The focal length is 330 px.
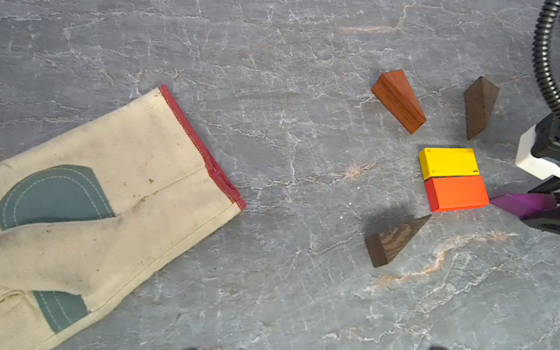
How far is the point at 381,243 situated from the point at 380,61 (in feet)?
0.685

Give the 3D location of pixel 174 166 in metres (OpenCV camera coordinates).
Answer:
(-0.086, -0.007, 0.289)

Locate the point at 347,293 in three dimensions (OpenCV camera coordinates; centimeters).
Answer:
(5.9, 9.6, 28.7)

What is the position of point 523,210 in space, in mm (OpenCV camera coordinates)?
(250, 34, 325)

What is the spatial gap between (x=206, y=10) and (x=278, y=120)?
0.140m

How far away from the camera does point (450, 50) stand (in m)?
0.409

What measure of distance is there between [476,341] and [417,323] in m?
0.059

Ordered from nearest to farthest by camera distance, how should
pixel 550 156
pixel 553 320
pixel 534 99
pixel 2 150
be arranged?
1. pixel 550 156
2. pixel 2 150
3. pixel 553 320
4. pixel 534 99

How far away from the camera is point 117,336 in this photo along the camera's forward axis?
0.830 feet

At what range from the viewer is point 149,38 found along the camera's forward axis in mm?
342

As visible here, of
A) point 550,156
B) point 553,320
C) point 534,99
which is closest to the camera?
point 550,156

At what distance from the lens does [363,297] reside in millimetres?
288

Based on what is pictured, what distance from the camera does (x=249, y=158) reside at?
1.035ft

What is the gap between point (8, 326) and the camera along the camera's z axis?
23.5 centimetres

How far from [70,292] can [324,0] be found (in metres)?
0.371

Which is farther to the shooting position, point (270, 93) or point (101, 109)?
point (270, 93)

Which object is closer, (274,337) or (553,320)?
(274,337)

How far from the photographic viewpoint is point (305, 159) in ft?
1.065

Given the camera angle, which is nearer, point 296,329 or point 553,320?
point 296,329

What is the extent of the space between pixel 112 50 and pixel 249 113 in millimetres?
139

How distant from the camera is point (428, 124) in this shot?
363mm

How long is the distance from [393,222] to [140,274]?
0.222 metres

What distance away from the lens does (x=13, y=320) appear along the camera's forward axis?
0.777 ft
